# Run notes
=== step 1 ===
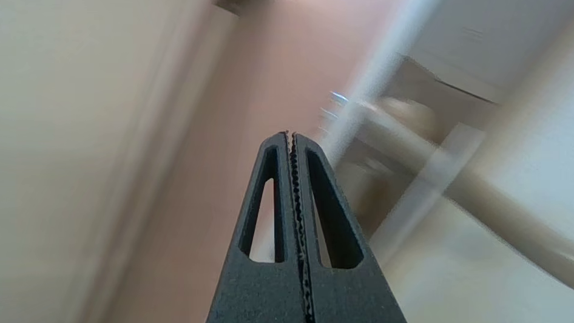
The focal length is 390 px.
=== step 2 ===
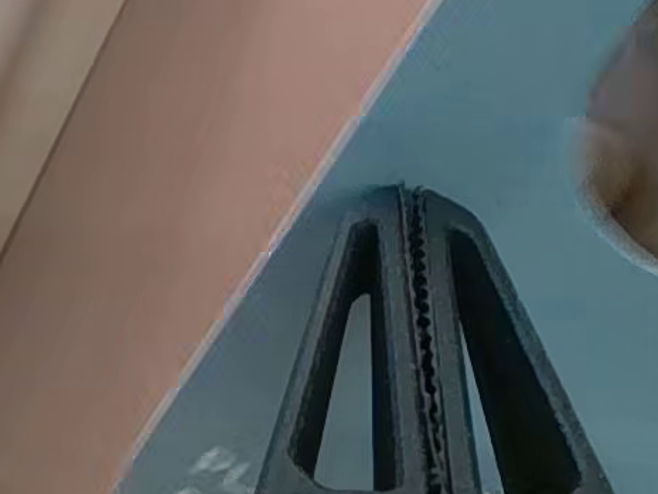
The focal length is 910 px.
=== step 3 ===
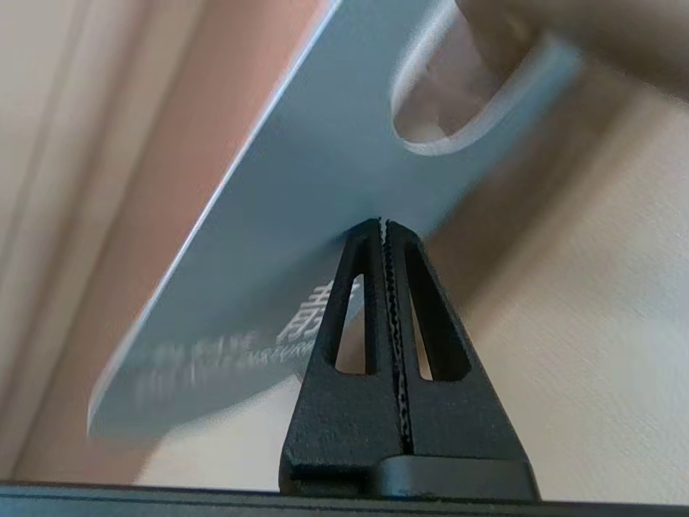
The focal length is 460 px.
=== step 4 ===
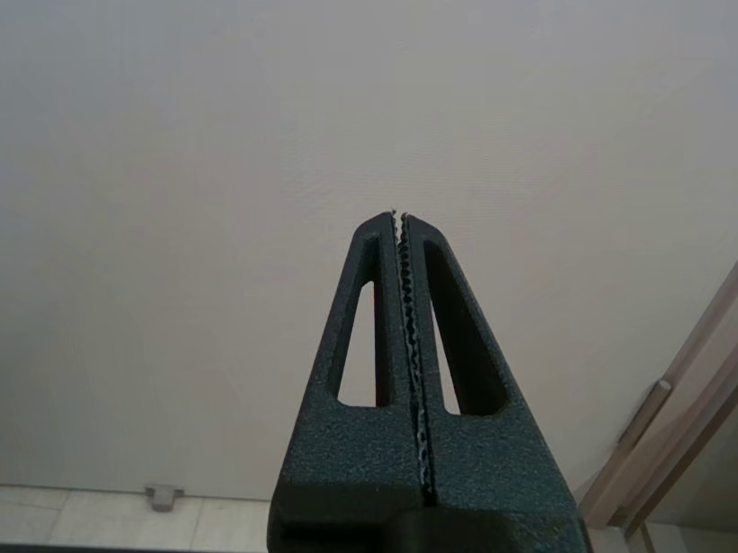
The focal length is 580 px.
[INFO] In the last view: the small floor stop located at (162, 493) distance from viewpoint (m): 0.816
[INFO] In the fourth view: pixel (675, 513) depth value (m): 0.872
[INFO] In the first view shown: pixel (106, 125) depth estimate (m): 0.538
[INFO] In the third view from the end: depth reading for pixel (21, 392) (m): 0.597
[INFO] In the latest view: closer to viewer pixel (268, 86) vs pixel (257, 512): pixel (268, 86)
